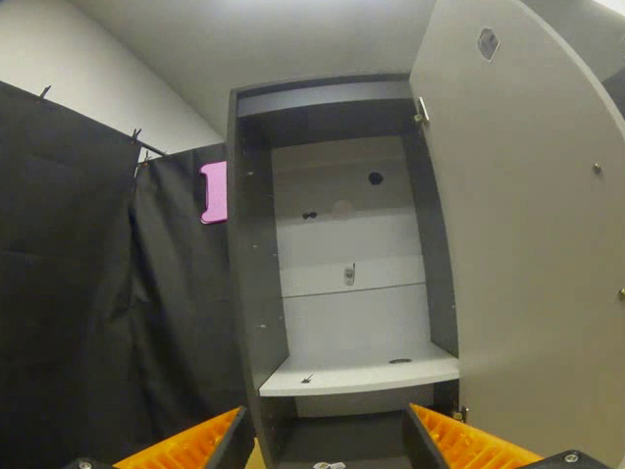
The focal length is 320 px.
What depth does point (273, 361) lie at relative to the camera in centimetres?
57.1

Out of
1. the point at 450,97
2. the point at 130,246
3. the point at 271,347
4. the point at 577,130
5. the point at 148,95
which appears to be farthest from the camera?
the point at 148,95

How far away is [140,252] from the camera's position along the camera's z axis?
1131 millimetres

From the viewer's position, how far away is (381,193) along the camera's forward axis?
2.637 feet

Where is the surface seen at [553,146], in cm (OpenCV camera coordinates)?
(18.8, -9.0, 19.5)

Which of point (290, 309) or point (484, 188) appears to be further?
point (290, 309)

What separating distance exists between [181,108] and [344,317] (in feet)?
7.48

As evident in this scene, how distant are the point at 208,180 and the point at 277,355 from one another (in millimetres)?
1003

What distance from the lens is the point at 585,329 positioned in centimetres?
16.6

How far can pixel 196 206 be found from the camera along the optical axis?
127.1 cm

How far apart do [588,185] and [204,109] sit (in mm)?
2860

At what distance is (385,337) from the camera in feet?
2.33

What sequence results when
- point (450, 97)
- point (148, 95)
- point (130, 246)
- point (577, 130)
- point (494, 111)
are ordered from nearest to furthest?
1. point (577, 130)
2. point (494, 111)
3. point (450, 97)
4. point (130, 246)
5. point (148, 95)

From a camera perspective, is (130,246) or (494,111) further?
(130,246)

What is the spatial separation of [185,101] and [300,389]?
8.531 ft

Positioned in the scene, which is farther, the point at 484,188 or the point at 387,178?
the point at 387,178

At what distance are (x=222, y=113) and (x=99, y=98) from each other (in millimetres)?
1430

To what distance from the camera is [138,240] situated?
1.15m

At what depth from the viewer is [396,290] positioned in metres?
0.73

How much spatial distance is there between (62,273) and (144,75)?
1.69 metres

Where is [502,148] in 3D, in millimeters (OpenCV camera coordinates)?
(192, -109, 280)

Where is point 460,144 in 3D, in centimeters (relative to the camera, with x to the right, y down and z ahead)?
(19.2, -14.3, 38.1)

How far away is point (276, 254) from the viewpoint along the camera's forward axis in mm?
764
